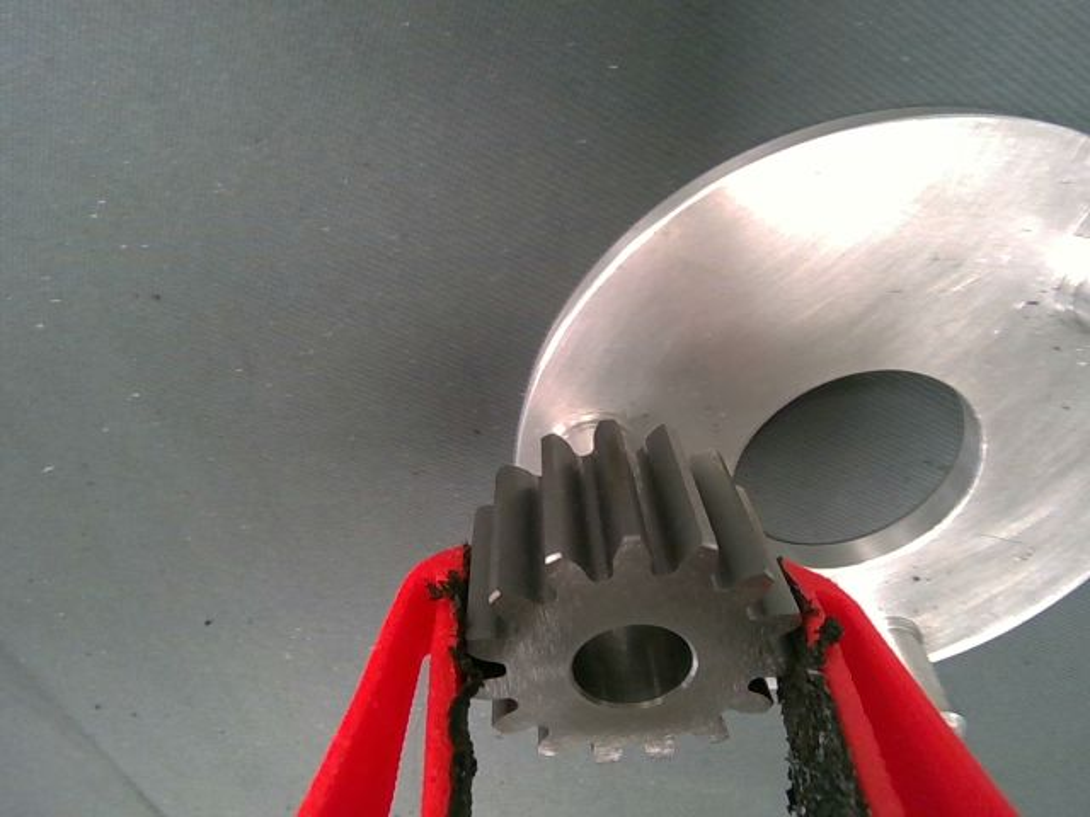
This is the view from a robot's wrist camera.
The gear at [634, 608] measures 4 centimetres across.
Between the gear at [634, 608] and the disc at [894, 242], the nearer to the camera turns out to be the gear.
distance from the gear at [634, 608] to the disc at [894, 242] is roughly 8 centimetres
